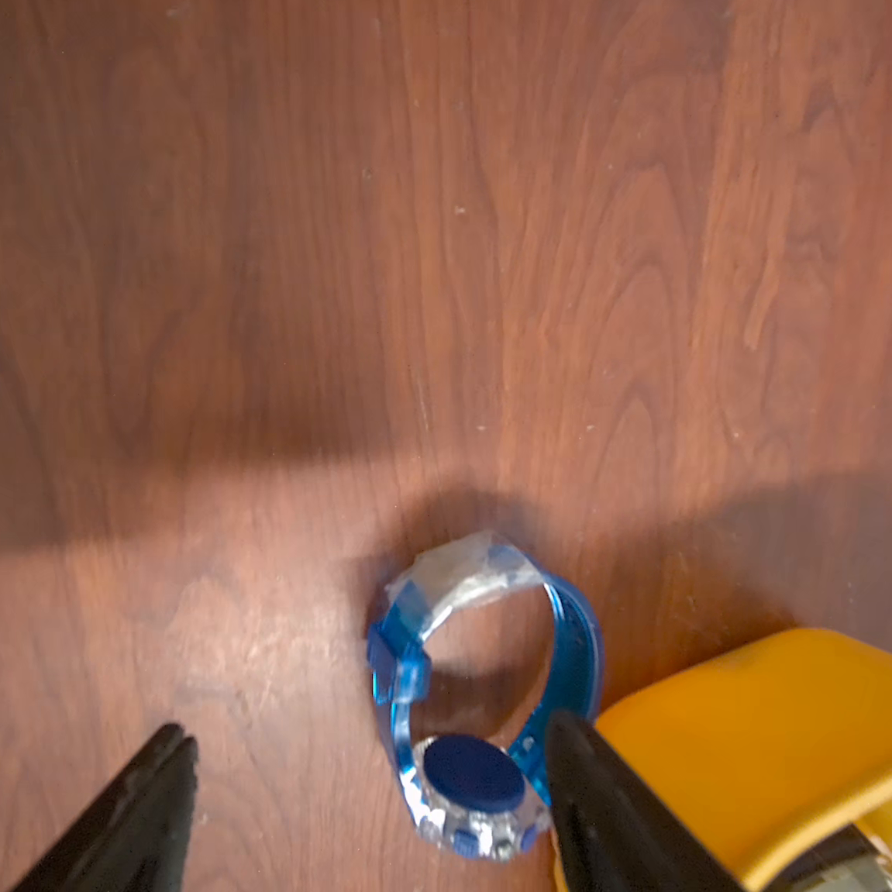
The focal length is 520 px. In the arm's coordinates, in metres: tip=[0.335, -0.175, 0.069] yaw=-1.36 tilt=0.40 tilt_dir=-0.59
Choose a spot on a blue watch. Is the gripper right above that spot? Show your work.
Blue watch: at (473, 782)
Spot straight below the gripper: (324, 592)
Error right in the picture ≈ 0.037 m
Error up in the picture ≈ -0.051 m
Picture right, in the arm's axes = (cos(yaw), sin(yaw)) = (cos(-1.36), sin(-1.36)) = (0.209, -0.978)
Picture up, in the arm's axes = (-sin(yaw), cos(yaw)) = (0.978, 0.209)
Move = error right * picture right + error up * picture up = 0.037 * (0.209, -0.978) + (-0.051) * (0.978, 0.209) = (-0.042, -0.047) m
Target = tip + move = (0.335, -0.175) + (-0.042, -0.047) = (0.293, -0.222) m
Length of the move = sqrt((-0.042)^2 + (-0.047)^2) = 0.063 m
Lined up (within 0.02 m)? 0.063 >= 0.02, so no
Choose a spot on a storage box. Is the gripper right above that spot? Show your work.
Storage box: at (852, 735)
Spot straight below the gripper: (324, 592)
Error right in the picture ≈ 0.134 m
Error up in the picture ≈ -0.034 m
Picture right, in the arm's axes = (cos(yaw), sin(yaw)) = (cos(-1.36), sin(-1.36)) = (0.209, -0.978)
Picture up, in the arm's axes = (-sin(yaw), cos(yaw)) = (0.978, 0.209)
Move = error right * picture right + error up * picture up = 0.134 * (0.209, -0.978) + (-0.034) * (0.978, 0.209) = (-0.005, -0.138) m
Target = tip + move = (0.335, -0.175) + (-0.005, -0.138) = (0.330, -0.313) m
Length of the move = sqrt((-0.005)^2 + (-0.138)^2) = 0.138 m
Lined up (within 0.02 m)? 0.138 >= 0.02, so no
